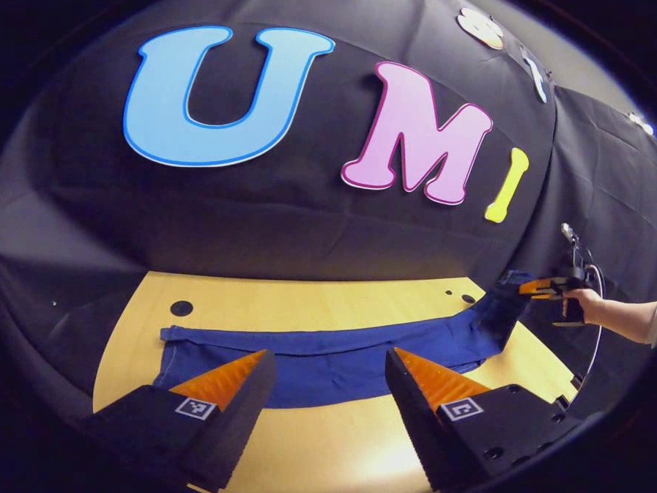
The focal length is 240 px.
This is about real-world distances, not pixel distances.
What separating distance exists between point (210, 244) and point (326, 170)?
0.29 metres

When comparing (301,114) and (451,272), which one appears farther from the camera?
(451,272)

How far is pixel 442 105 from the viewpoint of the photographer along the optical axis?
34.2cm

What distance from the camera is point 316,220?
471mm

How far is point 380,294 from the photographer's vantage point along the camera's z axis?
61.4cm

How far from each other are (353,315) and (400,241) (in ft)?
0.78

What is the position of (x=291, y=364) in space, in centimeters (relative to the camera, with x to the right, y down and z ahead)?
(-6.7, 23.8, 36.6)

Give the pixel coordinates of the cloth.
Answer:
[498, 313]

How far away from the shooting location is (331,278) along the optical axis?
23.83 inches

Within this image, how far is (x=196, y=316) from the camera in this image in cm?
41.1

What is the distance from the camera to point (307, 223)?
1.545 feet

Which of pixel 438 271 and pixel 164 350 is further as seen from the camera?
pixel 438 271

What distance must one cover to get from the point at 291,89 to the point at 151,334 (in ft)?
1.81

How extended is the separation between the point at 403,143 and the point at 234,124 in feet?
0.98

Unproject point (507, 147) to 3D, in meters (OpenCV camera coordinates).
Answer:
(0.476, -0.302, 0.434)

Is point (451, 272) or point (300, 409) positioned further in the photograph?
point (451, 272)

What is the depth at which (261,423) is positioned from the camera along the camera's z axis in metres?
0.25

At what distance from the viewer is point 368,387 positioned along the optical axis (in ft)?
1.13

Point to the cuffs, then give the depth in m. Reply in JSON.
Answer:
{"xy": [173, 338], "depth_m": 0.328}
